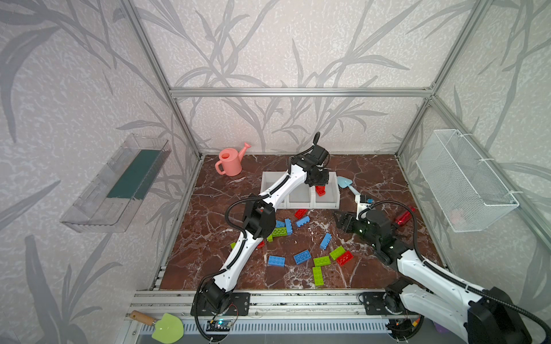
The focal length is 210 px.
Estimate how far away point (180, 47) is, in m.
0.832
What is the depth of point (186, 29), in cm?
78.4
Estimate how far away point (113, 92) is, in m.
0.687
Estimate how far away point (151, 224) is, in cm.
87.4
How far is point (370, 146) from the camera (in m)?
1.248
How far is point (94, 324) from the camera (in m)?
0.617
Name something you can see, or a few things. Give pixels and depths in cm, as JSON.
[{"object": "blue lego right tilted", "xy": [327, 238], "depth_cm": 87.8}, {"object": "blue lego", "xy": [306, 219], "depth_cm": 93.6}, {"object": "blue lego", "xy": [273, 260], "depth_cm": 83.5}, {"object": "red lego near bin", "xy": [300, 213], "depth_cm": 95.6}, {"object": "green lego", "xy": [323, 261], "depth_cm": 84.0}, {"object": "blue lego upright", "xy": [287, 222], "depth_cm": 93.7}]
